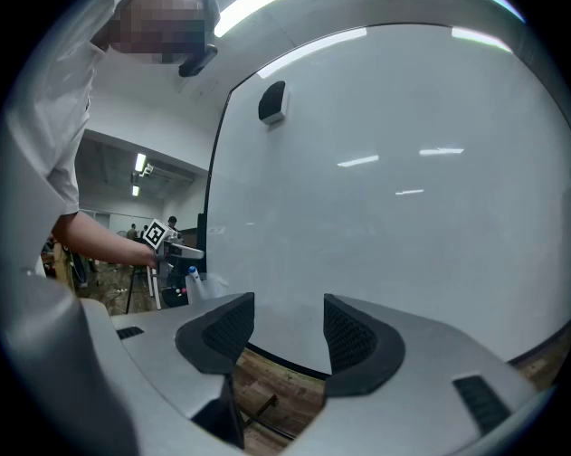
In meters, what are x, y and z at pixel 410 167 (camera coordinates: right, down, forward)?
(0.161, -0.078, 0.131)

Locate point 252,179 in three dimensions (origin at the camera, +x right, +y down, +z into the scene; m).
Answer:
(-0.065, -0.097, 0.263)

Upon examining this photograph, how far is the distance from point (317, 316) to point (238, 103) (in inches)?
23.87

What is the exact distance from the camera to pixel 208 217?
351 mm

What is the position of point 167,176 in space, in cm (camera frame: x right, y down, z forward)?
(-370.9, -160.5, 342.6)

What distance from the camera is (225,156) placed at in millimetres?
334

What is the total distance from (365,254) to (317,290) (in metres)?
0.081

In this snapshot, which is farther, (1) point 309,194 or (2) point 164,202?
(2) point 164,202

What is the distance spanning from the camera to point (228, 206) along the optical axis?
0.987 ft

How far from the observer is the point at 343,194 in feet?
0.566

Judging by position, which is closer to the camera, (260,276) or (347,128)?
(347,128)

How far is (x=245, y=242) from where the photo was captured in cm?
26.0

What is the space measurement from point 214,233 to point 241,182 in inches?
5.88

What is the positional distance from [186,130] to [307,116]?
2.307 meters

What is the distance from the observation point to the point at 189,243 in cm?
308.4

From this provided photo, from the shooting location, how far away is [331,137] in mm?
186

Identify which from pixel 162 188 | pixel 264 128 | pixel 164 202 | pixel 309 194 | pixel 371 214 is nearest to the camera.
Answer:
pixel 371 214

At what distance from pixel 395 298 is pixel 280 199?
8.47 inches

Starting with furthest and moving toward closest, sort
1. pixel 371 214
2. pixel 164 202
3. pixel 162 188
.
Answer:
pixel 164 202
pixel 162 188
pixel 371 214

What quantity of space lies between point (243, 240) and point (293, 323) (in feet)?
0.569

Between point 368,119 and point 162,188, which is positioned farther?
point 162,188

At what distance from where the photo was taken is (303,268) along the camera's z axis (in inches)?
7.53

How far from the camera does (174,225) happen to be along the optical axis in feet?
8.493
